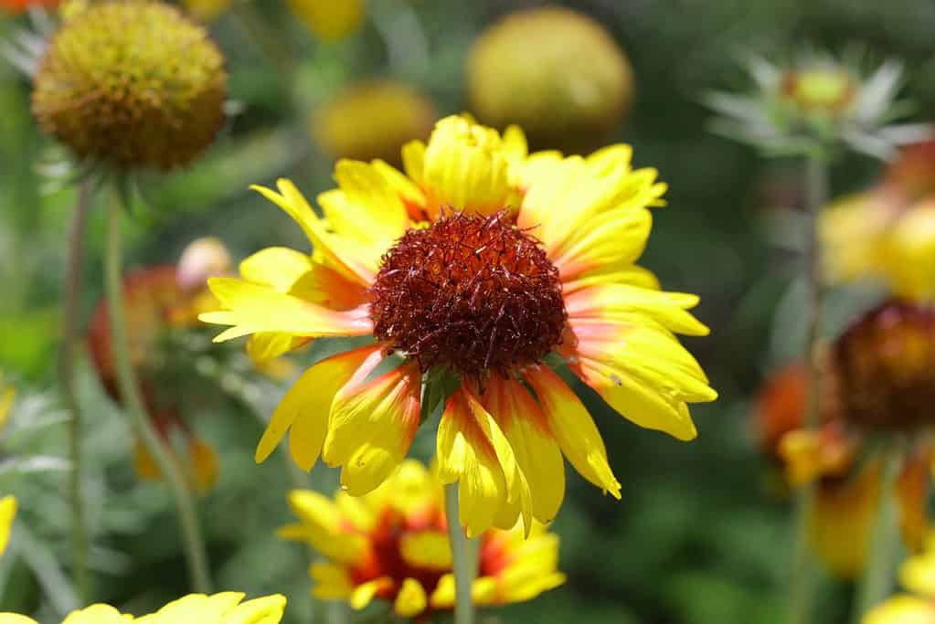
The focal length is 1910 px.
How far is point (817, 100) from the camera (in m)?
0.349
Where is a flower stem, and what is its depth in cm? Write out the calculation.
Position in the image: (70, 386)
Opposite edges: (81, 185), (85, 604)
Size in the image = √((85 - 81)² + (604 - 185)²) = 419 px
True size ≈ 6.3 cm
Distance = focal length · true size / size in the image = 1910 · 6.3 / 419 = 28.7 cm
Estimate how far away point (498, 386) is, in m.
0.242
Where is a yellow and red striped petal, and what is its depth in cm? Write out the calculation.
Position in the image: (277, 313)
Opposite edges: (200, 315), (372, 328)
Size in the image = √((372 - 200)² + (328 - 315)²) = 172 px
True size ≈ 2.2 cm
Distance = focal length · true size / size in the image = 1910 · 2.2 / 172 = 24.4 cm
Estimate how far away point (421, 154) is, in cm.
26.4
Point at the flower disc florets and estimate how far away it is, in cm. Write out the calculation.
Position in the image: (470, 296)
Opposite edges: (372, 289), (563, 305)
Size in the image = √((563 - 372)² + (305 - 289)²) = 192 px
True size ≈ 2.4 cm
Distance = focal length · true size / size in the image = 1910 · 2.4 / 192 = 23.9 cm
